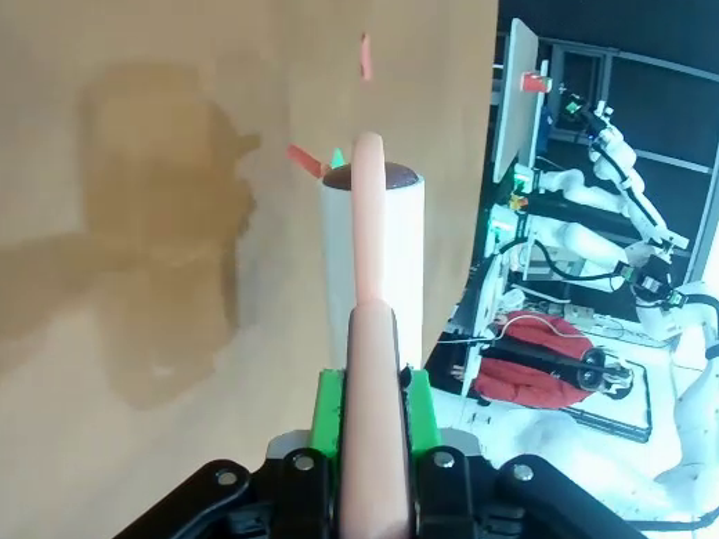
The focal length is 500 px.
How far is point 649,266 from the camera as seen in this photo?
0.846m

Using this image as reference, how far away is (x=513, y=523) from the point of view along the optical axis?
100mm

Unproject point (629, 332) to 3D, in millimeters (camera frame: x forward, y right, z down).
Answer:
(4553, 2742, 644)

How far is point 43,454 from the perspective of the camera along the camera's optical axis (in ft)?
0.445

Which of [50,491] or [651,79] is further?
[651,79]

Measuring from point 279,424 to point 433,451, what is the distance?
209mm

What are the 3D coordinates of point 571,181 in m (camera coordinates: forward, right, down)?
(2.455, 1.119, -0.463)

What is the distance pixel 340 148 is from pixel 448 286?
0.508 meters

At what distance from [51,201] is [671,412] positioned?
466.1 centimetres

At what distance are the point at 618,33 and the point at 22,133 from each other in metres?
4.741

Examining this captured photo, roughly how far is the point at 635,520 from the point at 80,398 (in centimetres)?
94.2

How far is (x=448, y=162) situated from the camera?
23.61 inches

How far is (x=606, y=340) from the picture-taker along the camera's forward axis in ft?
14.792

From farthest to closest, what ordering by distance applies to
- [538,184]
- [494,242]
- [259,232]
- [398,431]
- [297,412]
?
[538,184] → [494,242] → [297,412] → [259,232] → [398,431]

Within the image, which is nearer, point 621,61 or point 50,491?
point 50,491

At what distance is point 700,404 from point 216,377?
39.86 inches

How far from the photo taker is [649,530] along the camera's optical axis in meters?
0.726

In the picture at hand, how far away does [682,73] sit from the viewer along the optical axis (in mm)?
3535

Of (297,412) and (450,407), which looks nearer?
(297,412)

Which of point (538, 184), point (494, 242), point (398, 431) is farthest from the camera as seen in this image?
point (538, 184)

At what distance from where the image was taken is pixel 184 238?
0.623ft

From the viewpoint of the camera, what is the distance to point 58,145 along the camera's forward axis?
0.412 ft

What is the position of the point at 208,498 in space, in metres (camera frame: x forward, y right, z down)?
(0.094, -0.032, 0.048)
